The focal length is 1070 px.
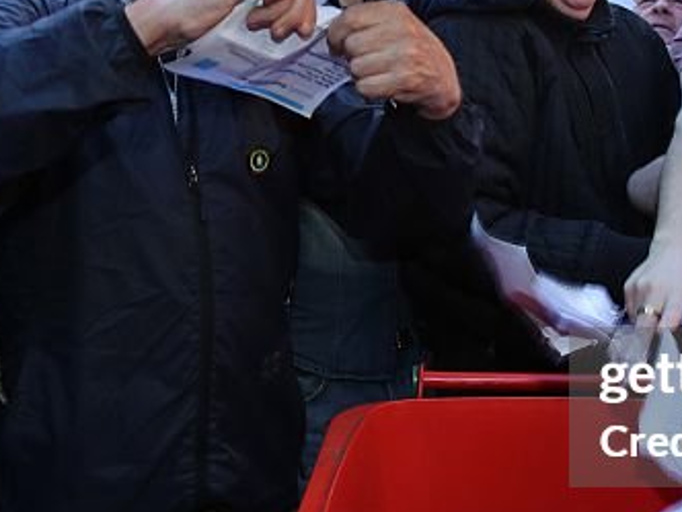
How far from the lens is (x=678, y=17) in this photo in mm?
3798

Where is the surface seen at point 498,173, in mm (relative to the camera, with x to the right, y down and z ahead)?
(328, -173, 2207)

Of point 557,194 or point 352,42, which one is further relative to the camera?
point 557,194

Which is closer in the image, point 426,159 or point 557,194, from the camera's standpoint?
point 426,159

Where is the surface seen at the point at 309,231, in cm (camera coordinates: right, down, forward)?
(-7, -5, 227)

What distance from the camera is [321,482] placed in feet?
4.51

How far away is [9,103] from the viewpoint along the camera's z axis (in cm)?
157

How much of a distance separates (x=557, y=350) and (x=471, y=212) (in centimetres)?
32

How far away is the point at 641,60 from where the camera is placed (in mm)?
2396

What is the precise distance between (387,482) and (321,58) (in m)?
0.67

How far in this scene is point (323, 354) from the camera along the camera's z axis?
232cm

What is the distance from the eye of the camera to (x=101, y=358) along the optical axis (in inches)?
68.7

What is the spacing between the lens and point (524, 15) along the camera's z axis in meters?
2.30

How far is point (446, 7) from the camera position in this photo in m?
2.33

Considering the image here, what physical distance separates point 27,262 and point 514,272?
837 mm

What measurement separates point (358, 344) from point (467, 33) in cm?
71

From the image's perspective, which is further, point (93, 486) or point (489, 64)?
point (489, 64)

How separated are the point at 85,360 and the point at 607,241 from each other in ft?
3.25

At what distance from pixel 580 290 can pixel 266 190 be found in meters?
0.58

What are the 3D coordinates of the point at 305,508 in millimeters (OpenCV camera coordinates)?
(-42, 301, 1296)

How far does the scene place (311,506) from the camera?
1305mm
